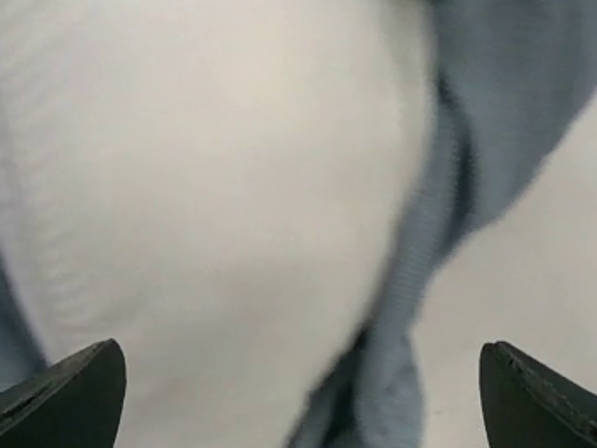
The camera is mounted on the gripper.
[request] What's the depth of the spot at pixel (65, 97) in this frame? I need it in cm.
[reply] Estimated at 20.4 centimetres.
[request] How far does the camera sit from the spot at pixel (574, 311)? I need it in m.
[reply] That's 0.580 metres.
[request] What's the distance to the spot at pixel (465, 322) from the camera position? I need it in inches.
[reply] Looks like 19.5 inches.
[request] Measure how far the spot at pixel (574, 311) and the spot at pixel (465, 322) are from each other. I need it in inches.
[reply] Best guess: 5.8 inches.
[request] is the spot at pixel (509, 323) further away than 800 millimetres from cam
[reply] no
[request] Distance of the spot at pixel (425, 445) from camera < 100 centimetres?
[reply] yes
